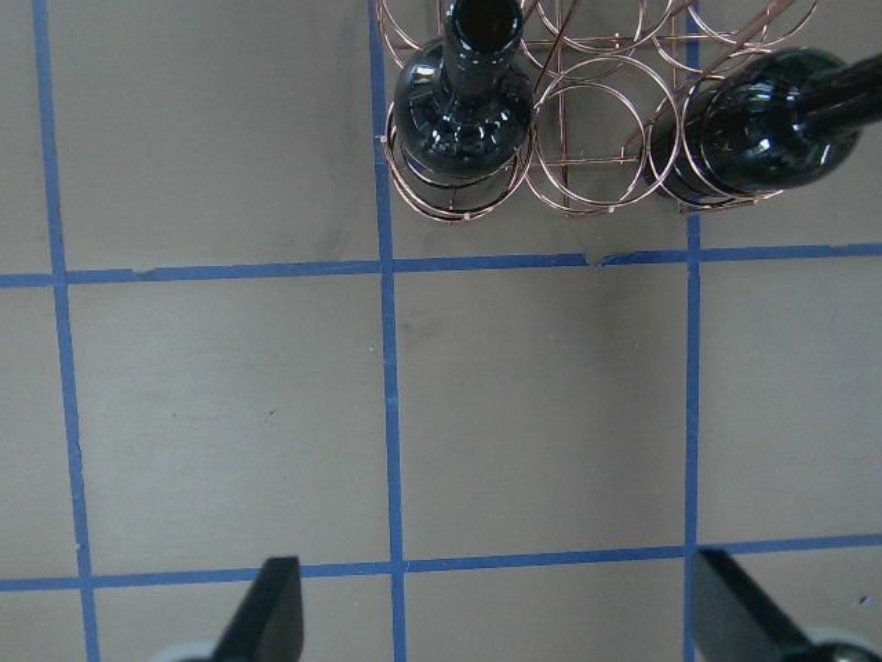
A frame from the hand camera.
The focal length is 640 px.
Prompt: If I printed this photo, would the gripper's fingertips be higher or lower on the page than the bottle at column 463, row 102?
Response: lower

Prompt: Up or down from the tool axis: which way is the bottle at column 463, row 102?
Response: up

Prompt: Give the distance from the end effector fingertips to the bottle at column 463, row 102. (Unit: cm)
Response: 21

